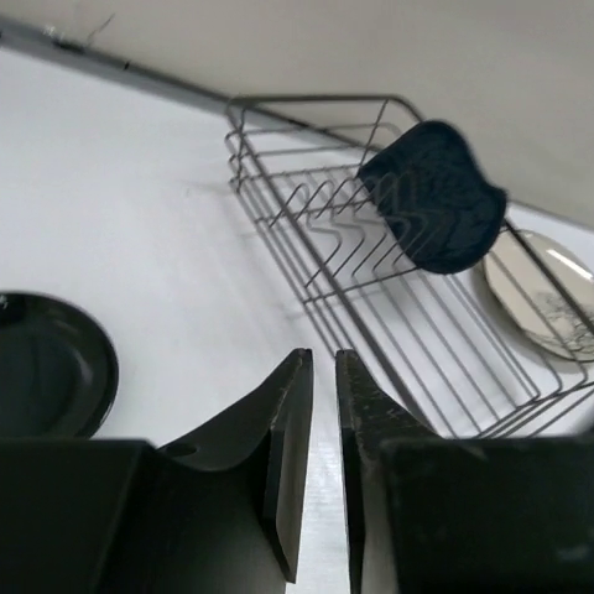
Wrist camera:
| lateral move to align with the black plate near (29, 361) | left: 22.8 cm |
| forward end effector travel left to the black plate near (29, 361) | 11.2 cm |
